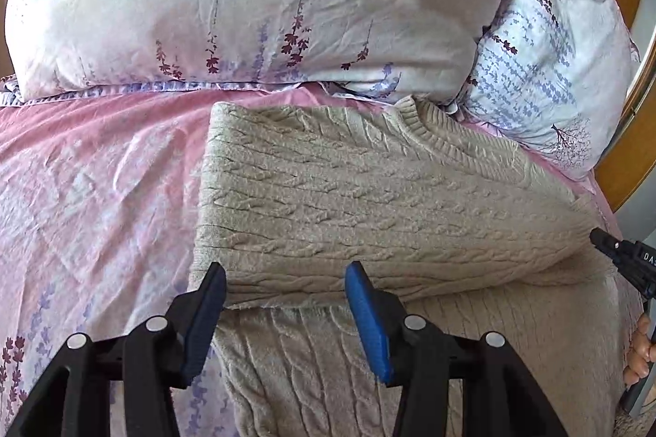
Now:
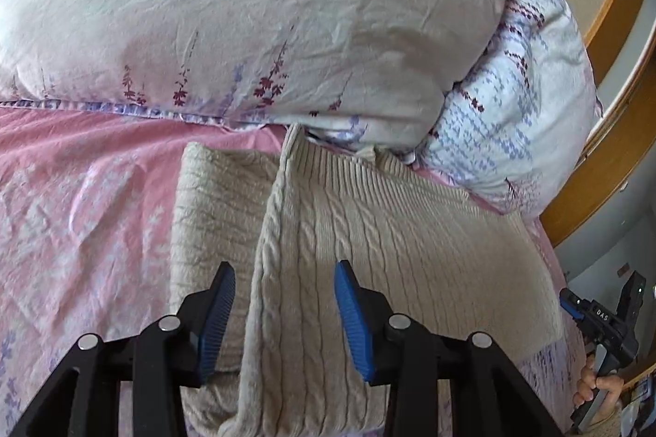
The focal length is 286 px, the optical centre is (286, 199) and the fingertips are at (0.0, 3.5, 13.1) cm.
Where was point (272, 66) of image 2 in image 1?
[293, 22]
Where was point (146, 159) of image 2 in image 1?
[186, 123]
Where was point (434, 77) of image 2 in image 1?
[459, 21]
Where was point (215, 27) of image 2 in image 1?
out of view
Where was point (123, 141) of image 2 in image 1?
[164, 111]
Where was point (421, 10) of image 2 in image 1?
out of view
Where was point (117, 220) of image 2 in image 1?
[160, 176]
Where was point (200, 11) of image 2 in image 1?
out of view
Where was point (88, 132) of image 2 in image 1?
[130, 108]
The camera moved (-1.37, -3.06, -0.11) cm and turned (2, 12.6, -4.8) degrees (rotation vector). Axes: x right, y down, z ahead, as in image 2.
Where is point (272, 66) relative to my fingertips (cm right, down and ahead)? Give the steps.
In image 1: (293, 22)
Lens distortion: too large to triangulate
Depth by eye ≈ 17.9 cm
Right of the camera ≈ -0.9 cm
Down from the camera ≈ -9.1 cm
From the fingertips = (right, down, depth) - fingertips = (-0.9, -9.1, 17.9) - (0.0, 3.5, 13.1) = (-0.9, -12.6, 4.8) cm
Is that point where the fingertips would close? no
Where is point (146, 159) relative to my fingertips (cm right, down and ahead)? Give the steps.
In image 1: (186, 123)
Lens distortion: noticeable, but triangulation still works here
Corrected for the turn = (186, 123) rotated by (-2, -12.6, 4.8) degrees = (117, 114)
Shift in y = 114 - 159 = -45 px
Pixels from centre = 114 - 199 = -85 px
Depth = (focal length × move down - pixels from centre × move ahead) / shift = (286 × (-3.06) - (-85) × (-0.11)) / (-45) = (-875.16 - 9.35) / (-45) = -884.51 / (-45) = 19.7 cm
Right of the camera ≈ -10.7 cm
Down from the camera ≈ -3.0 cm
From the fingertips = (right, down, depth) - fingertips = (-10.7, -3.0, 19.7) - (0.0, 3.5, 13.1) = (-10.7, -6.5, 6.6) cm
Is that point where the fingertips would close? no
